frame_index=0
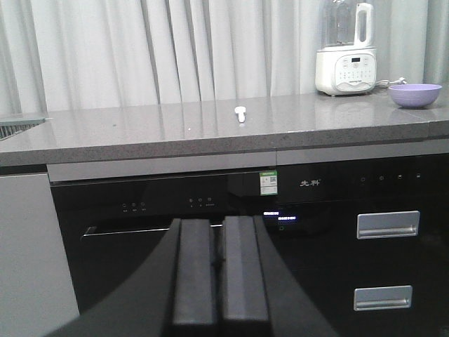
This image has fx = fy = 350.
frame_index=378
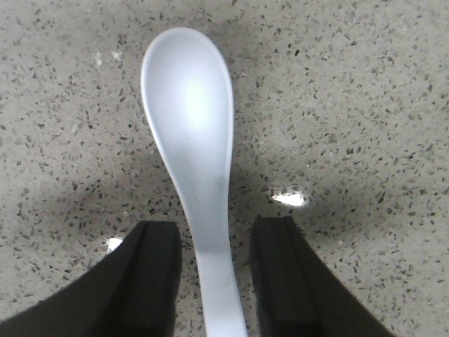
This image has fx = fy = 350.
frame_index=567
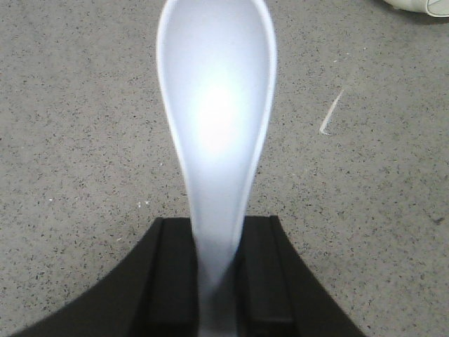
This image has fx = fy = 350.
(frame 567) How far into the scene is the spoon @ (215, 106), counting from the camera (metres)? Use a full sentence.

The range from the camera to the spoon @ (215, 106) is 0.102 m.

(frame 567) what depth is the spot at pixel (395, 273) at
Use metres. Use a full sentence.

The distance between the lens and the spot at pixel (395, 273) is 0.333 m.

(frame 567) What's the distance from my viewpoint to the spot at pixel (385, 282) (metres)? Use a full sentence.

The spot at pixel (385, 282) lies at roughly 0.329 m from the camera.

